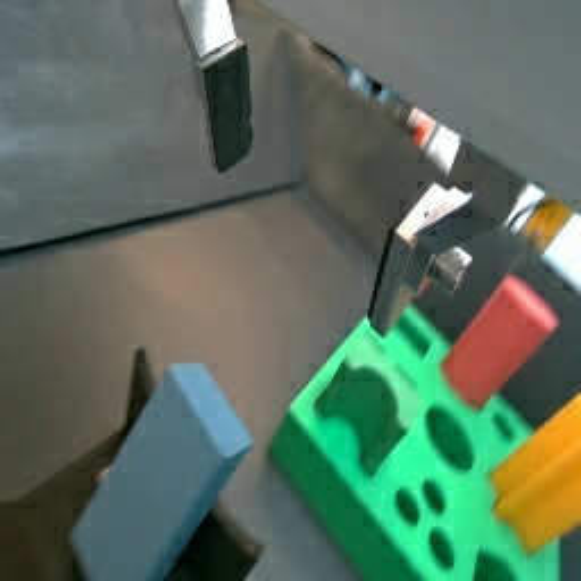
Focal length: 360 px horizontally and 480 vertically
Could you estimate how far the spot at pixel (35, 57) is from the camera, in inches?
13 inches
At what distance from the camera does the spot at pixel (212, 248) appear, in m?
0.43 meters
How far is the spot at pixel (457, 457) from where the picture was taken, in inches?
14 inches
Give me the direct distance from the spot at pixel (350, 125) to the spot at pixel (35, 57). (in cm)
42 centimeters
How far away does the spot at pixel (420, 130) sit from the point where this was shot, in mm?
550 millimeters
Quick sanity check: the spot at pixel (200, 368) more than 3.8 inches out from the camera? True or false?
true
